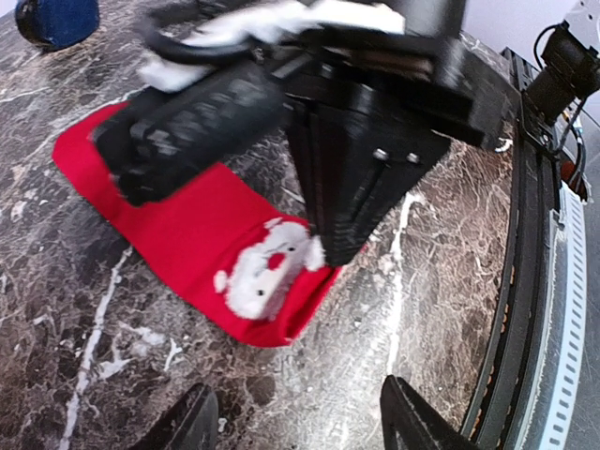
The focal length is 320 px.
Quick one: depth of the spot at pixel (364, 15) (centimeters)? Somewhere near 7.5 cm.
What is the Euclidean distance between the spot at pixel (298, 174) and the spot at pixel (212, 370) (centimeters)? That's roughly 11.0 cm.
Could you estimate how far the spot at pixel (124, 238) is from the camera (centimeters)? About 17.8 cm.
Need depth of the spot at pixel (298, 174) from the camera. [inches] Looks like 5.3 in.
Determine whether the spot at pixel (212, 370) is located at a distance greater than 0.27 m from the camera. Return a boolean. false
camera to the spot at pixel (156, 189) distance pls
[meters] It's roughly 0.075 m from the lens.
